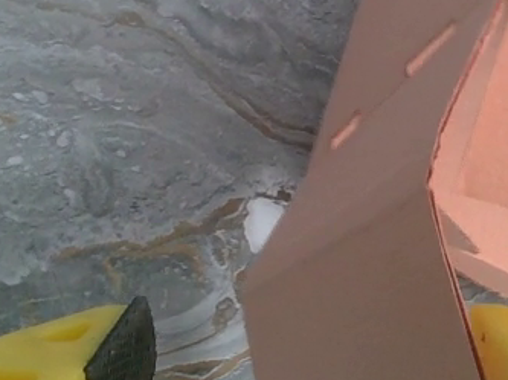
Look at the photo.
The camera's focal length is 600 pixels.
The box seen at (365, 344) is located 10 mm from the end effector's fingertips.
